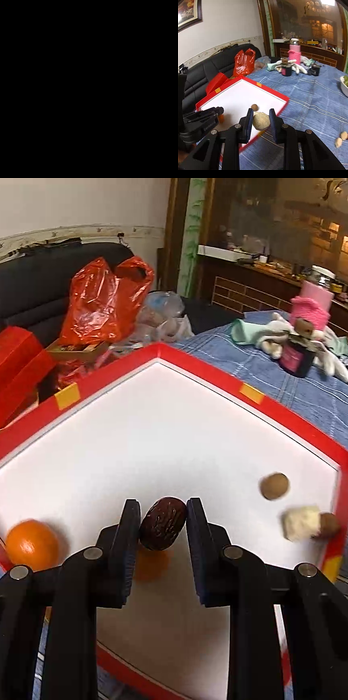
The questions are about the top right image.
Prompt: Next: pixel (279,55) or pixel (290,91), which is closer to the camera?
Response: pixel (290,91)

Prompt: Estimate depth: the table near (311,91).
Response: 0.286 m

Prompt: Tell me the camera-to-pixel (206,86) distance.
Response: 0.877 m

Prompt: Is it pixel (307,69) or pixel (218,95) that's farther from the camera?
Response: pixel (307,69)

